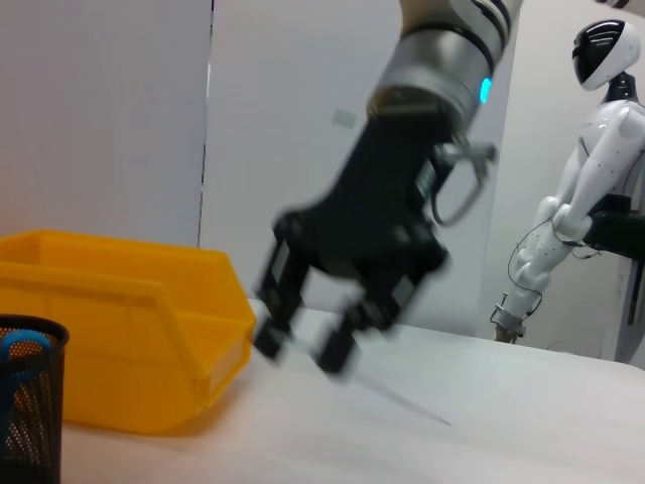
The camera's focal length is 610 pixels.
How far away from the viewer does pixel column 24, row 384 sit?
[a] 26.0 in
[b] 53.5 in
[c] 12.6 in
c
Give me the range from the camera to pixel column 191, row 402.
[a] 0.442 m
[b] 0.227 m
a
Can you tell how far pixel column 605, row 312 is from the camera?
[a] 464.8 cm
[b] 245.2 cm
b
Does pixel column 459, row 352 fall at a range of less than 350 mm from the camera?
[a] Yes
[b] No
b
